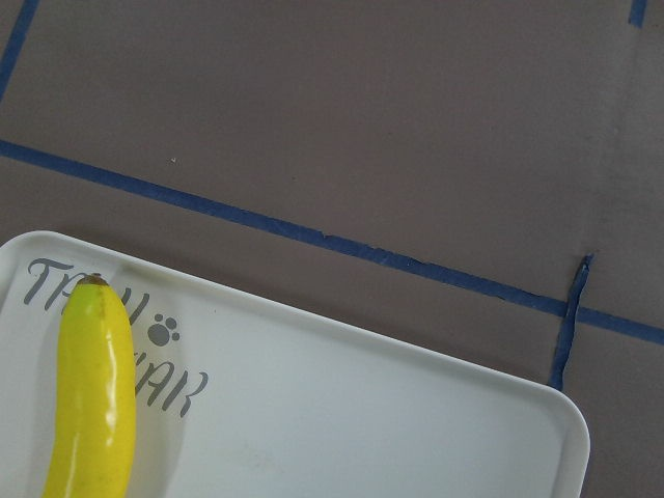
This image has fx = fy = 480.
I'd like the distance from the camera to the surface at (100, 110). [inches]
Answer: It's about 12.5 inches away.
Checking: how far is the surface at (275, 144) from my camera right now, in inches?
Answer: About 12.5 inches from the camera.
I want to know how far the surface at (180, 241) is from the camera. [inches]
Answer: Estimated at 12.2 inches.
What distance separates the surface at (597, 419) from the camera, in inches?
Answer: 11.9 inches from the camera.
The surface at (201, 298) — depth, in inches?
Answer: It's 12.0 inches away.
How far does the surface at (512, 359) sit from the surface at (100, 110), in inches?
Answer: Looks like 12.3 inches.
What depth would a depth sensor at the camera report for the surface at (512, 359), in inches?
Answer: Estimated at 12.1 inches.
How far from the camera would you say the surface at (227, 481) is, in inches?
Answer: 11.5 inches from the camera.
